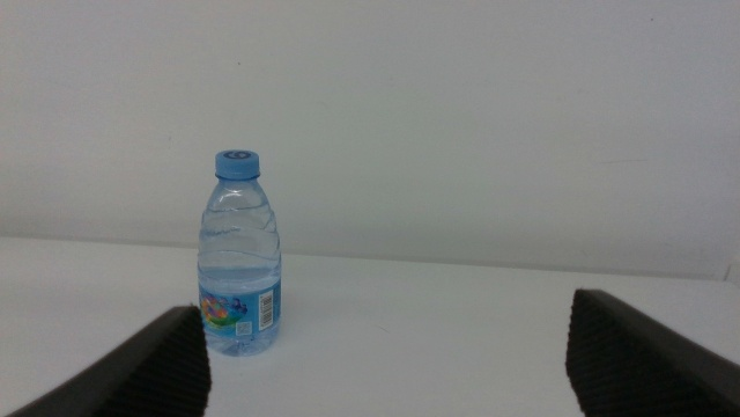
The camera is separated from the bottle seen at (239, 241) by 41.7 centimeters.
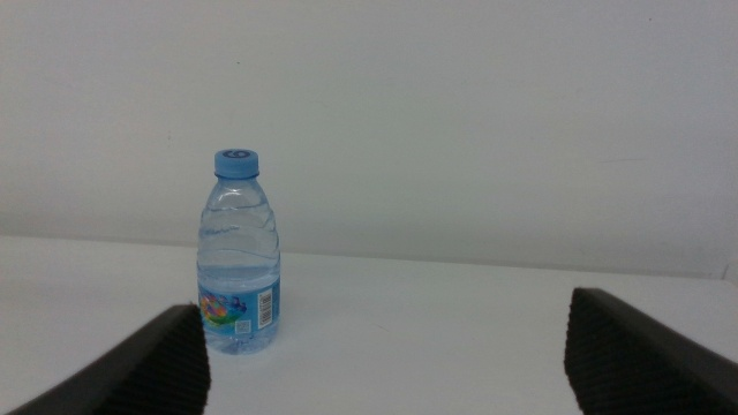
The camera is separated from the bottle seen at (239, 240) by 41.7 centimeters.
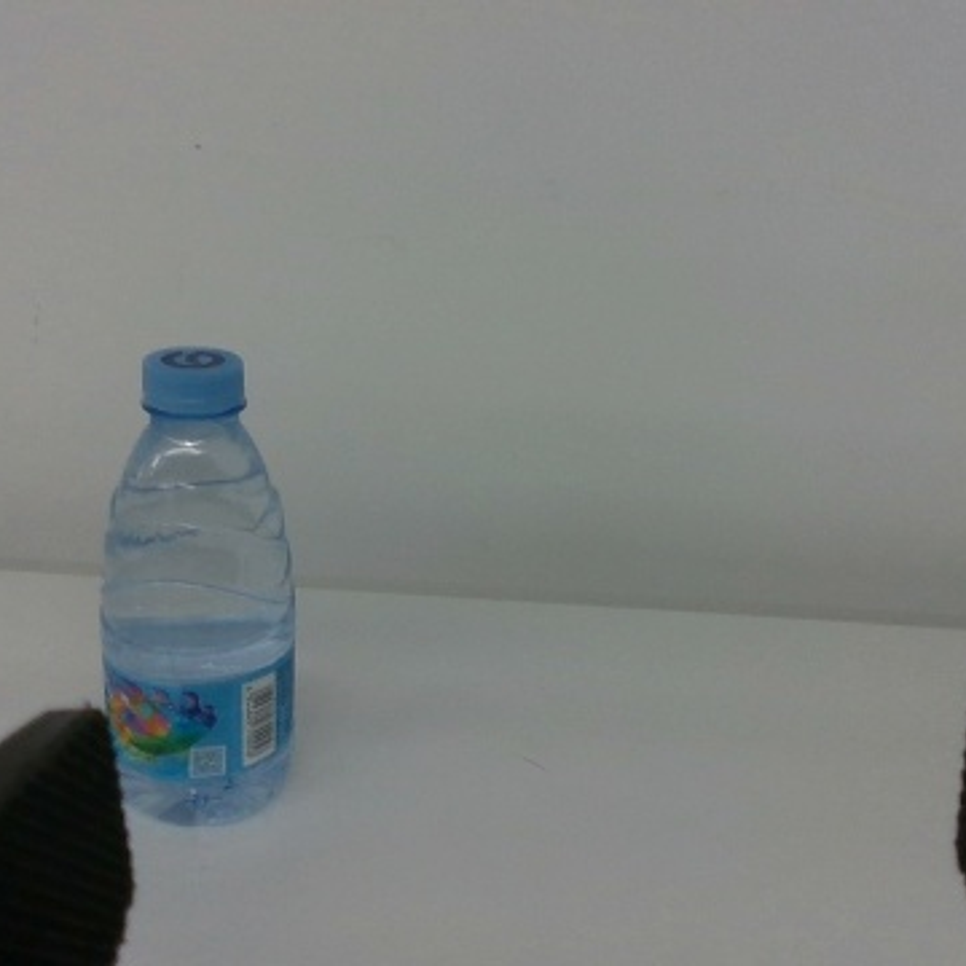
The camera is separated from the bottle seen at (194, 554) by 41.6 centimeters.
